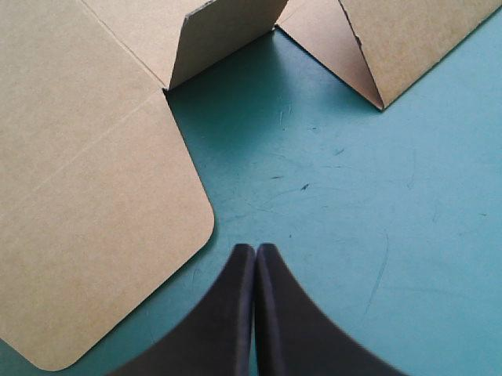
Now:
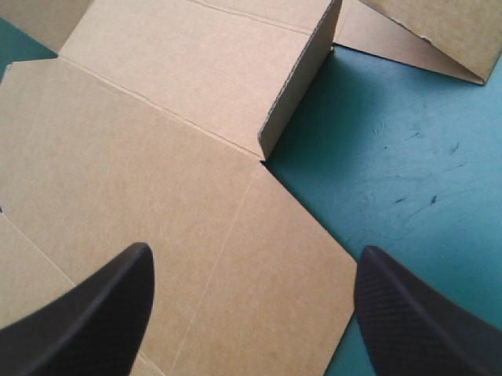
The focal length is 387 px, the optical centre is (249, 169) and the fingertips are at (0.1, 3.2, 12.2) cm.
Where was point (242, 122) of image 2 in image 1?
[161, 48]
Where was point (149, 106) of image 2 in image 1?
out of view
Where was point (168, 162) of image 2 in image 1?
[57, 51]
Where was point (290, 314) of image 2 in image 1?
[119, 245]
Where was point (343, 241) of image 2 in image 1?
[210, 194]
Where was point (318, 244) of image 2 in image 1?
[184, 185]
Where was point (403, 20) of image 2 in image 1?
[350, 11]
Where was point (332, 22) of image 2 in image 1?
out of view
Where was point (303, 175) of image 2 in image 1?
[199, 124]
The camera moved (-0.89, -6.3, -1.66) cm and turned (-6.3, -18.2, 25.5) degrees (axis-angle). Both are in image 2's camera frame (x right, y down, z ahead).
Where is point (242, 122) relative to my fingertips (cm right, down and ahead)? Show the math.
Match in image 1: (161, 48)
Lens distortion: small
Corrected for the turn = (161, 48) rotated by (6.3, 18.2, -25.5) degrees = (228, 30)
Parallax in y = 30 - 122 = -92 px
Pixels from centre = 30 - 169 = -139 px
Depth = (focal length * move down - pixels from centre * move ahead) / parallax = (387 * (-6.3) - (-139) * (-1.66)) / (-92) = (-2438.1 - 230.74) / (-92) = -2668.84 / (-92) = 29.0 cm
Right of the camera = (x - centre x) * depth / focal length = (242 - 249) * 29.0 / 387 = -0.5 cm
Down from the camera = (y - centre y) * depth / focal length = (122 - 169) * 29.0 / 387 = -3.5 cm
From the fingertips = (right, down, depth) - fingertips = (-0.5, -3.5, 29.0) - (0.1, 3.2, 12.2) = (-0.6, -6.7, 16.8) cm
If I closed now, would that point be between the fingertips? no
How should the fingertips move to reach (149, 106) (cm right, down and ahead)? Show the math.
Match in image 1: out of view, so can't triangulate
Depth: about 34.5 cm
Right of the camera = (x - centre x) * depth / focal length = (149 - 249) * 34.5 / 387 = -8.9 cm
Down from the camera = (y - centre y) * depth / focal length = (106 - 169) * 34.5 / 387 = -5.6 cm
From the fingertips = (right, down, depth) - fingertips = (-8.9, -5.6, 34.5) - (0.1, 3.2, 12.2) = (-9.0, -8.8, 22.3) cm
If I closed now, would that point be between the fingertips? no
